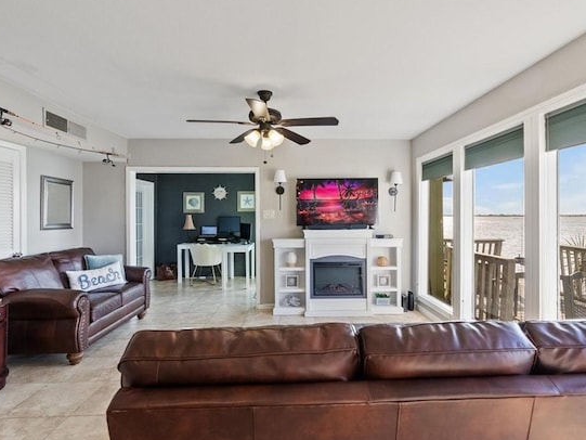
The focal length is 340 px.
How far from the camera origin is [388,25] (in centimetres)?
200

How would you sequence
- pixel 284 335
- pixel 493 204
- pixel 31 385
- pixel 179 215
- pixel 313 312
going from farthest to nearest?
pixel 179 215
pixel 313 312
pixel 493 204
pixel 31 385
pixel 284 335

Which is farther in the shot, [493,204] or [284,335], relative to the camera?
[493,204]

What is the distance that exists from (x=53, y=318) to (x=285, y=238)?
2.76 m

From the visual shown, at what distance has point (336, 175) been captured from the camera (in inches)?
193

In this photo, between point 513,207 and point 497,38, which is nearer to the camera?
point 497,38

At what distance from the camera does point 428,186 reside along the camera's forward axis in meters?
4.68

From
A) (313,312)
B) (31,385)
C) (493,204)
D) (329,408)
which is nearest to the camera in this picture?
(329,408)

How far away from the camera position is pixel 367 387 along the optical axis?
1018 mm

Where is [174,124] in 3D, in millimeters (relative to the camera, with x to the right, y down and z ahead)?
(-1445, -1179, 4171)

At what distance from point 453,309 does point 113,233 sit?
15.1 ft

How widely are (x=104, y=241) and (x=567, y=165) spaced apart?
17.6 feet

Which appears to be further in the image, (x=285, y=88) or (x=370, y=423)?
(x=285, y=88)

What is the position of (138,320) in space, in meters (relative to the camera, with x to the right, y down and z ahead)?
(-1.96, 1.27, 4.36)

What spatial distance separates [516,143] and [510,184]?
0.38 metres

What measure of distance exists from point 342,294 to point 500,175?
97.8 inches

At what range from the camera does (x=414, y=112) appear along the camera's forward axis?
369 centimetres

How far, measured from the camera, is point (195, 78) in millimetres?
2790

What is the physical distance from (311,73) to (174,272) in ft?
18.3

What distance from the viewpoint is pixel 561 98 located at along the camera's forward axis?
7.31 ft

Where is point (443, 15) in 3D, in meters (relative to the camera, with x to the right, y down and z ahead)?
(0.86, -1.17, 1.90)

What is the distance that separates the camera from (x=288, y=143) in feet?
16.1

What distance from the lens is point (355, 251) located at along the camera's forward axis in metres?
4.61
